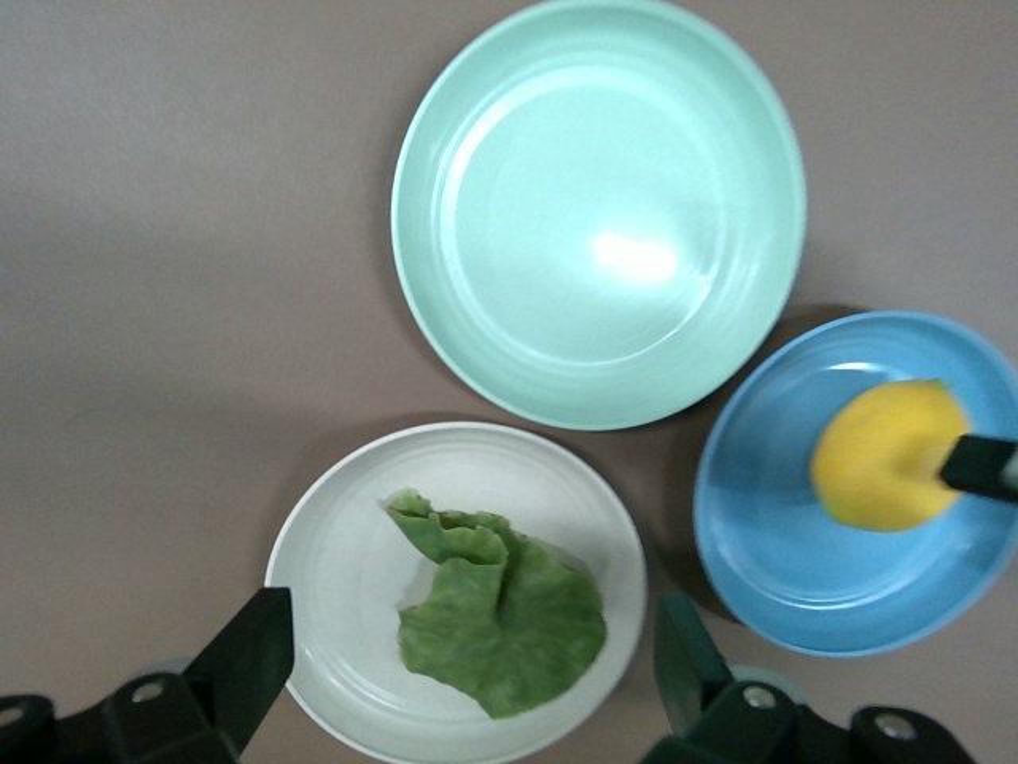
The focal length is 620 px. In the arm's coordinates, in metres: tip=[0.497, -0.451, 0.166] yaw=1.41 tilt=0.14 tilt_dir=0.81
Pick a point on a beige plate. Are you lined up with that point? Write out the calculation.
Beige plate: at (342, 557)
Where the gripper would land: (458, 459)
Error right in the picture ≈ -0.063 m
Error up in the picture ≈ -0.053 m
Picture right, in the arm's axes = (cos(yaw), sin(yaw)) = (cos(1.41), sin(1.41)) = (0.160, 0.987)
Picture up, in the arm's axes = (-sin(yaw), cos(yaw)) = (-0.987, 0.160)
Move = error right × picture right + error up × picture up = -0.063 × (0.160, 0.987) + (-0.053) × (-0.987, 0.160) = (0.042, -0.071) m
New position = tip + move = (0.497, -0.451) + (0.042, -0.071) = (0.539, -0.522) m
Distance to move = √(0.042² + (-0.071)²) = 0.082 m
Lined up (within 0.02 m)? 0.082 ≥ 0.02, so no
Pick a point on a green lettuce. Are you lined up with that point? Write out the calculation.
Green lettuce: at (501, 613)
Where the gripper would land: (458, 459)
Error right in the picture ≈ 0.020 m
Error up in the picture ≈ -0.086 m
Picture right, in the arm's axes = (cos(yaw), sin(yaw)) = (cos(1.41), sin(1.41)) = (0.160, 0.987)
Picture up, in the arm's axes = (-sin(yaw), cos(yaw)) = (-0.987, 0.160)
Move = error right × picture right + error up × picture up = 0.020 × (0.160, 0.987) + (-0.086) × (-0.987, 0.160) = (0.088, 0.006) m
New position = tip + move = (0.497, -0.451) + (0.088, 0.006) = (0.585, -0.445) m
Distance to move = √(0.088² + 0.006²) = 0.088 m
Lined up (within 0.02 m)? 0.088 ≥ 0.02, so no
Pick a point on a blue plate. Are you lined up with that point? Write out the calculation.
Blue plate: at (780, 526)
Where the gripper would land: (458, 459)
Error right in the picture ≈ 0.177 m
Error up in the picture ≈ -0.046 m
Picture right, in the arm's axes = (cos(yaw), sin(yaw)) = (cos(1.41), sin(1.41)) = (0.160, 0.987)
Picture up, in the arm's axes = (-sin(yaw), cos(yaw)) = (-0.987, 0.160)
Move = error right × picture right + error up × picture up = 0.177 × (0.160, 0.987) + (-0.046) × (-0.987, 0.160) = (0.074, 0.167) m
New position = tip + move = (0.497, -0.451) + (0.074, 0.167) = (0.571, -0.284) m
Distance to move = √(0.074² + 0.167²) = 0.183 m
Lined up (within 0.02 m)? 0.183 ≥ 0.02, so no
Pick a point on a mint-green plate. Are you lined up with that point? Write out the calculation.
Mint-green plate: at (597, 207)
Where the gripper would land: (458, 459)
Error right in the picture ≈ 0.072 m
Error up in the picture ≈ 0.125 m
Picture right, in the arm's axes = (cos(yaw), sin(yaw)) = (cos(1.41), sin(1.41)) = (0.160, 0.987)
Picture up, in the arm's axes = (-sin(yaw), cos(yaw)) = (-0.987, 0.160)
Move = error right × picture right + error up × picture up = 0.072 × (0.160, 0.987) + 0.125 × (-0.987, 0.160) = (-0.112, 0.091) m
New position = tip + move = (0.497, -0.451) + (-0.112, 0.091) = (0.385, -0.360) m
Distance to move = √((-0.112)² + 0.091²) = 0.144 m
Lined up (within 0.02 m)? 0.144 ≥ 0.02, so no
